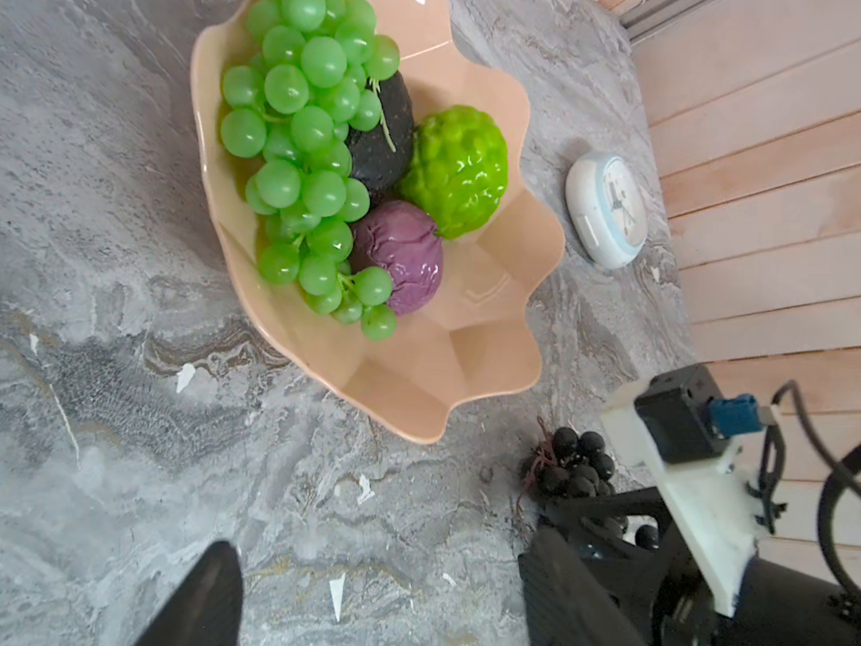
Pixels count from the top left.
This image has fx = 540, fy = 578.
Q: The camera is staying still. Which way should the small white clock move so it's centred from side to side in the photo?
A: left
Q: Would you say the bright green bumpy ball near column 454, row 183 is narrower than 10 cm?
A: yes
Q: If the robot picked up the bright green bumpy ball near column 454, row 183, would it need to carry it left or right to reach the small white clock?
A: right
